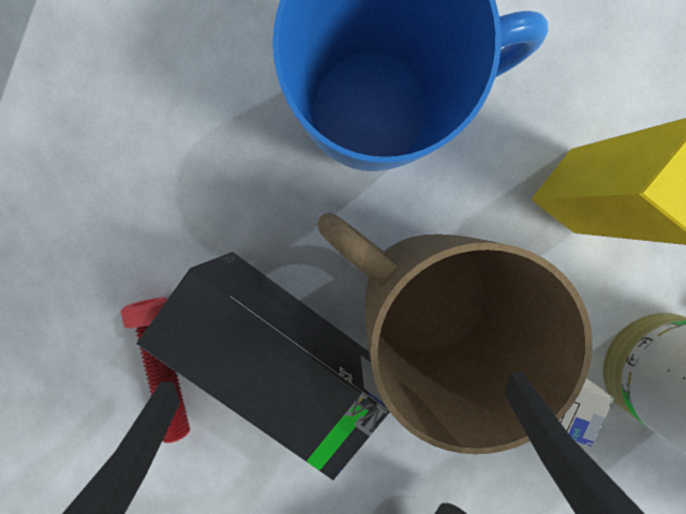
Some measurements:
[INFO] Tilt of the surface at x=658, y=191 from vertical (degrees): 90
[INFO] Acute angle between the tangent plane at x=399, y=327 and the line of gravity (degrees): 90
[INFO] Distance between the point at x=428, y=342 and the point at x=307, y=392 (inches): 3.3
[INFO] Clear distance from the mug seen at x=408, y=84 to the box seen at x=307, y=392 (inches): 2.9
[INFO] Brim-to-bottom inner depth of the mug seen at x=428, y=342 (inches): 3.3
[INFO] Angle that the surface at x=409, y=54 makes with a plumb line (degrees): 7
